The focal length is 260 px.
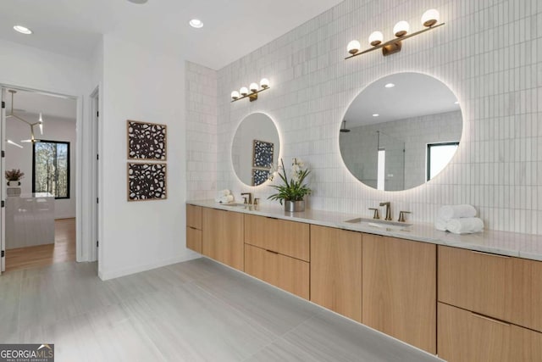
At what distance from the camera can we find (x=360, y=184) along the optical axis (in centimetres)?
252

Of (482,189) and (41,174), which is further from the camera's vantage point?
(41,174)

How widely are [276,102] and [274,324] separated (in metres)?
2.50

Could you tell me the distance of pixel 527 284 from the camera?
50.0 inches

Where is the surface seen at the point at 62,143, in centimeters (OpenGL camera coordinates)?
(-619, 110, -770)

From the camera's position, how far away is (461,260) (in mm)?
1468

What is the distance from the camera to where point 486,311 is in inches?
54.8

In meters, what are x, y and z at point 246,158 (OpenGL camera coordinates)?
(-0.36, 0.32, -3.77)

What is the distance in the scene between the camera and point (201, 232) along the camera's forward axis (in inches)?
143

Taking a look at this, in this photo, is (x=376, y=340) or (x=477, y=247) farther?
(x=376, y=340)

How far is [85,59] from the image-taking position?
3.90 metres

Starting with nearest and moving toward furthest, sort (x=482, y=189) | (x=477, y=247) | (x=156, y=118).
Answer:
1. (x=477, y=247)
2. (x=482, y=189)
3. (x=156, y=118)

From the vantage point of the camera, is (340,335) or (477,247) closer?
(477,247)

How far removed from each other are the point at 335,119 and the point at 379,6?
1.07 meters

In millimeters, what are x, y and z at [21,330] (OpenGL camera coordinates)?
(-2060, -1231, -2146)

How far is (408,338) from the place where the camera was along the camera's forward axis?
1689 mm

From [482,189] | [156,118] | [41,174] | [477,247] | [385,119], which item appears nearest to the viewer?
[477,247]

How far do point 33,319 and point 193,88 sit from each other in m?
3.33

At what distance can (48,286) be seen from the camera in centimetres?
303

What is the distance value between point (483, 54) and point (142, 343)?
3295 millimetres

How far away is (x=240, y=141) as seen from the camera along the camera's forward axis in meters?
3.88

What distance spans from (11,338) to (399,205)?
10.9ft

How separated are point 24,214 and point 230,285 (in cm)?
424
